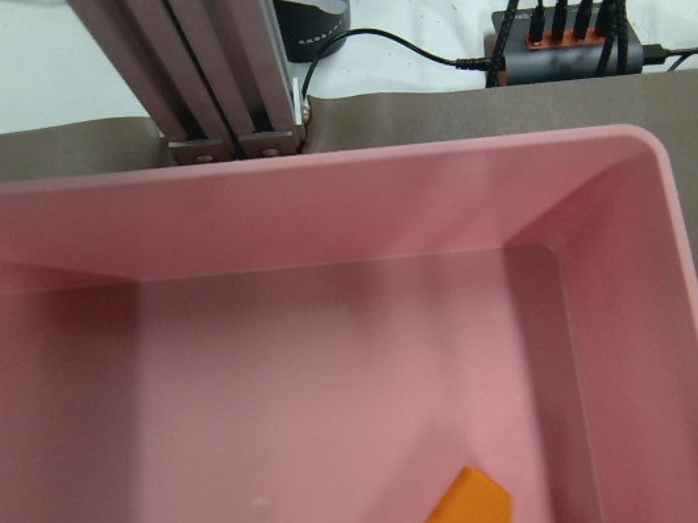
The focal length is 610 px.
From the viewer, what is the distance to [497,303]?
293 mm

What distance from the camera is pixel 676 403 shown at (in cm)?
19.9

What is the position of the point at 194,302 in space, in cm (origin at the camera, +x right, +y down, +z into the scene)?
(-7.6, 2.0, 30.1)

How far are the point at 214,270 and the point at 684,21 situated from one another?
1.312ft

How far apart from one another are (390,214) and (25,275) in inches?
6.87

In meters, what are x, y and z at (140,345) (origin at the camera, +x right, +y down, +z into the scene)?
(-0.100, 0.041, 0.296)

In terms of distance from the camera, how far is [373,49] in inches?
18.17

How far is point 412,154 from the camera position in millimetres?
207

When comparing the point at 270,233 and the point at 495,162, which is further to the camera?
the point at 270,233

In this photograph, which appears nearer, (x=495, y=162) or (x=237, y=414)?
(x=495, y=162)

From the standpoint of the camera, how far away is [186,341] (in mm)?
296

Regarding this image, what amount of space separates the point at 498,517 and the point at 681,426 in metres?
0.099

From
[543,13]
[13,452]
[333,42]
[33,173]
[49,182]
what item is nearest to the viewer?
[49,182]

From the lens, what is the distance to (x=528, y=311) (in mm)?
291

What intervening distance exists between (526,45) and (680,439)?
30.6 cm

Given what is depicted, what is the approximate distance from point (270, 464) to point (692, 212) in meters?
0.241

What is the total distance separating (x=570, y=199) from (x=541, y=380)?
8.7 centimetres

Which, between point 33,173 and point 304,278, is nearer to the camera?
point 304,278

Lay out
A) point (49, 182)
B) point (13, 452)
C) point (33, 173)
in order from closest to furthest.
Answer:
point (49, 182) < point (13, 452) < point (33, 173)

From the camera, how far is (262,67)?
25.0 centimetres

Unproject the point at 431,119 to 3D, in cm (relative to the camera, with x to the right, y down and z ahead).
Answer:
(4.4, -7.5, 32.3)

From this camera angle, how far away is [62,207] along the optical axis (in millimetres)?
224

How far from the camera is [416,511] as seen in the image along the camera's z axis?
26.9 cm
